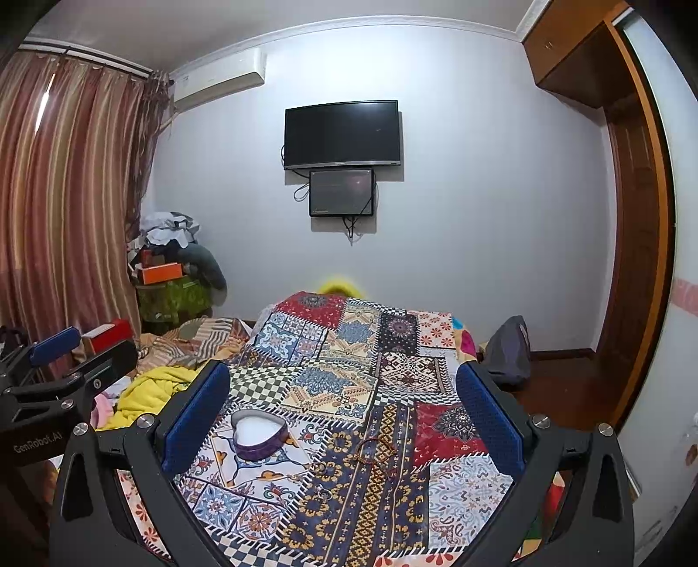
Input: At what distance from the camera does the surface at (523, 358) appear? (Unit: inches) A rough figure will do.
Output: 52 in.
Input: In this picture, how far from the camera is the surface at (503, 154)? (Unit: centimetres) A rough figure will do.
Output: 134 cm.
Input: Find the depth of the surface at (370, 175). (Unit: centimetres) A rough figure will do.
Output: 149 cm.
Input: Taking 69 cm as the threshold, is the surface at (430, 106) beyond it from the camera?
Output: Yes.
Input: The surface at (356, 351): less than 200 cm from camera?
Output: Yes.
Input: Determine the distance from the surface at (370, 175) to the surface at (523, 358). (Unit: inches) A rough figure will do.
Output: 57 in.
